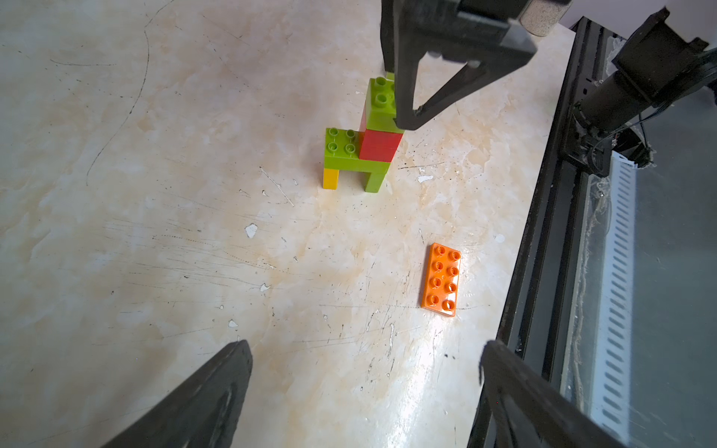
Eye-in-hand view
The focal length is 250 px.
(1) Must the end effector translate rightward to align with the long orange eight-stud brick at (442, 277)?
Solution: Yes.
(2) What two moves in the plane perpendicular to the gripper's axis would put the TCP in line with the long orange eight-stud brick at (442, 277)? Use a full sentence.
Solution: To center the long orange eight-stud brick at (442, 277) on the tool axis, the gripper moves 8.2 centimetres right and 7.8 centimetres down.
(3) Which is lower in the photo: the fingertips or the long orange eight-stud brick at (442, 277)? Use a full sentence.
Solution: In the photo, the fingertips appear lower than the long orange eight-stud brick at (442, 277).
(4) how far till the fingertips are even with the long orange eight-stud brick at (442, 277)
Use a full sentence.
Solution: The long orange eight-stud brick at (442, 277) lies ahead of the gripper tips, along the gripper axis, by 13.6 centimetres.
